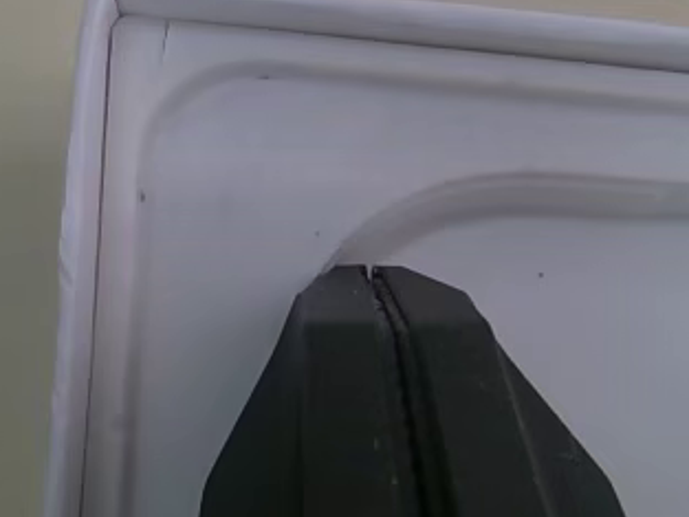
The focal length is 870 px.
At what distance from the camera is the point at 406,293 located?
0.264 ft

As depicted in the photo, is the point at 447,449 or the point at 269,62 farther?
the point at 269,62

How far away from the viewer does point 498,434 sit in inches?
2.56

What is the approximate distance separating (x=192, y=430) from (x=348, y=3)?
0.178 ft

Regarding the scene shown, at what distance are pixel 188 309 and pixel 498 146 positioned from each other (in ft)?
0.14

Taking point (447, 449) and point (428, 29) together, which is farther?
point (428, 29)

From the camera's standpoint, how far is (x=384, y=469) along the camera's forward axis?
6.3cm

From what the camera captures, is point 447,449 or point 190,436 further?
point 190,436

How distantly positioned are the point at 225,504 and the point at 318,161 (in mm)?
51

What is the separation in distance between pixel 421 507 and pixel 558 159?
0.203 ft

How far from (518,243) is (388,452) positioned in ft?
0.17

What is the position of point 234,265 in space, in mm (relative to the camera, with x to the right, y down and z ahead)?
(-13, 1, 99)

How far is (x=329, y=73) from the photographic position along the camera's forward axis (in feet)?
0.35

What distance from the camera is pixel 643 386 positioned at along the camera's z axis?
0.360ft

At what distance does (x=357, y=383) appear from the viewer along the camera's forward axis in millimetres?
70

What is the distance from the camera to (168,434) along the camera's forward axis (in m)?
0.09

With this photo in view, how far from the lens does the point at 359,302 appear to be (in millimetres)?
80

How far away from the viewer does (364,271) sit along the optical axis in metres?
0.09

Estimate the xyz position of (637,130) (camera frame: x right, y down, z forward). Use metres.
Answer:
(0.038, -0.017, 0.114)

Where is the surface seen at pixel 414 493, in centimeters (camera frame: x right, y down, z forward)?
(0.5, 1.7, 6.3)

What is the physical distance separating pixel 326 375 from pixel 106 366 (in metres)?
0.03
